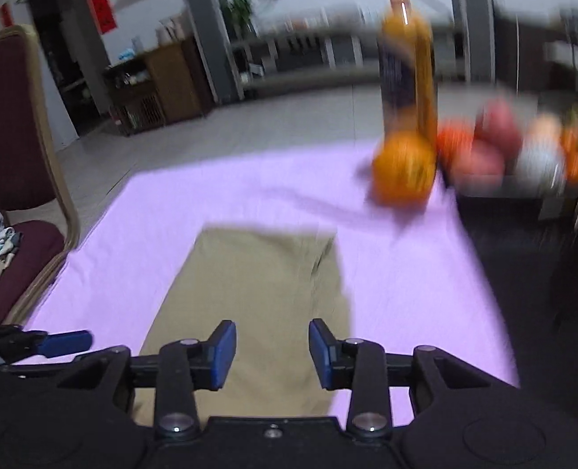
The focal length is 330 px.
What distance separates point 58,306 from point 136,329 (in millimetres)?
191

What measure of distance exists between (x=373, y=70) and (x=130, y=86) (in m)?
1.812

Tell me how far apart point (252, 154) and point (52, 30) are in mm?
3455

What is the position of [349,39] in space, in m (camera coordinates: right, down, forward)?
(0.410, -1.286, 1.885)

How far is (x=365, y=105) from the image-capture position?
6.083 feet

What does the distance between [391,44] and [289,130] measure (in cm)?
140.4

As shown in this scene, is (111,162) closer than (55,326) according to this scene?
No

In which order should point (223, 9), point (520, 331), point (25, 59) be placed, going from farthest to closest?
point (223, 9) > point (25, 59) > point (520, 331)

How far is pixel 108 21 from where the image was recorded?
81.92 inches

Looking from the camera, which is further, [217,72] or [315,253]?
[217,72]

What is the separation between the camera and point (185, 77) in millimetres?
2081

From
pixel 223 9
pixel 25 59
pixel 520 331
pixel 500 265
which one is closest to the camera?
pixel 520 331

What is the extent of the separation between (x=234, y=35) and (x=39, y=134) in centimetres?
199.8

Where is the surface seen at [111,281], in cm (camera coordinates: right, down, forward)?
(-27.8, 7.1, 46.2)

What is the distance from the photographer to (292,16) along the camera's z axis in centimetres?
198.7

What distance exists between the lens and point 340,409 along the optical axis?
0.261 meters

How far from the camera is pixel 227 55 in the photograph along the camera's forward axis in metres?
2.085

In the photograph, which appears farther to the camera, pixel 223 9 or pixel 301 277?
pixel 223 9

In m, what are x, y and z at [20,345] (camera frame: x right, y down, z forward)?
(-0.200, 0.081, 0.175)

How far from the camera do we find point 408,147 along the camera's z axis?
0.415 m

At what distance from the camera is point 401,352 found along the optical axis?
0.294 m

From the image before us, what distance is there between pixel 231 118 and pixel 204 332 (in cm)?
202.5

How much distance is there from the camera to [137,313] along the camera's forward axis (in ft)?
1.312
